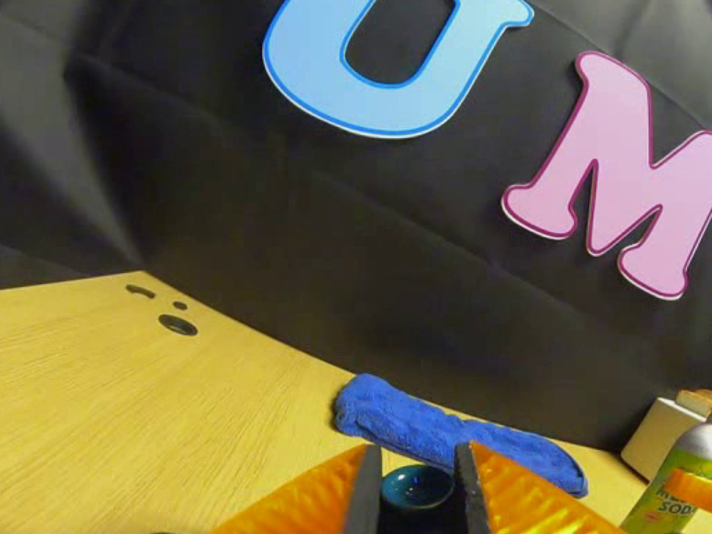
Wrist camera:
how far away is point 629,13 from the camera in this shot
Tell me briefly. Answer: The camera is 0.499 meters from point 629,13.
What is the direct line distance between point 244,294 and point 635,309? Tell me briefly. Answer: It comes to 0.571 meters.
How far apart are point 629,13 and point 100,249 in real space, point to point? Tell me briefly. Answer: Around 0.940 meters.
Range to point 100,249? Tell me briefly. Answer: I'd estimate 0.597 meters.
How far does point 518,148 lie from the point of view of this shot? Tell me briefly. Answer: I'd estimate 0.534 meters.
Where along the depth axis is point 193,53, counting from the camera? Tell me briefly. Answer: Approximately 0.529 meters.
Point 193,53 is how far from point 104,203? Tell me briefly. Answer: Roughly 0.279 meters.
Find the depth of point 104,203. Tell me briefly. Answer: I'd say 0.582 meters.
